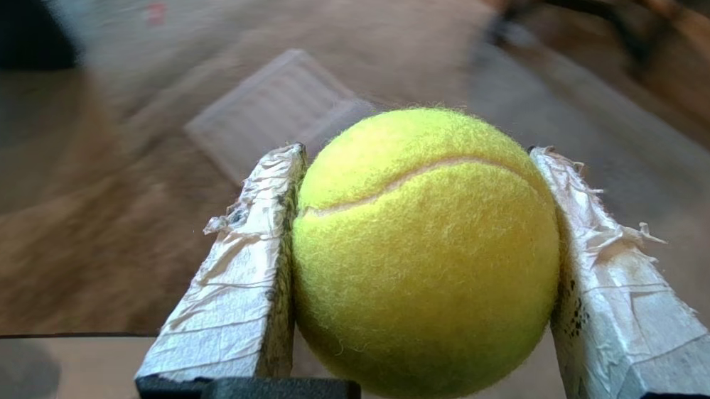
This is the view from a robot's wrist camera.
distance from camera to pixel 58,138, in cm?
Its depth is about 90.7 centimeters.
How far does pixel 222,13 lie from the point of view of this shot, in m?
Close to 1.009 meters.
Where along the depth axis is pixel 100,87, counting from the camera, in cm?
Somewhere near 95.0 centimeters.
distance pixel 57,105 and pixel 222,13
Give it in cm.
Roughly 38.5 centimeters.
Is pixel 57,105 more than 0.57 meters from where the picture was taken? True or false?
True
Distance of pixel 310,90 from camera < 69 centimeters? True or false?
False
